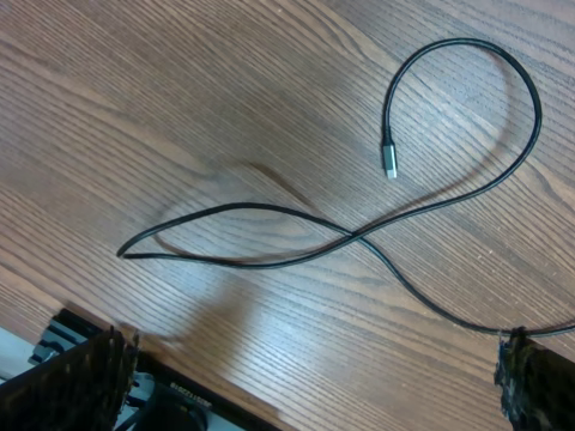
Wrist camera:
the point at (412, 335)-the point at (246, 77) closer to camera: The point at (246, 77).
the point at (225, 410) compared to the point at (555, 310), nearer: The point at (555, 310).
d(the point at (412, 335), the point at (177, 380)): 0.25 metres.
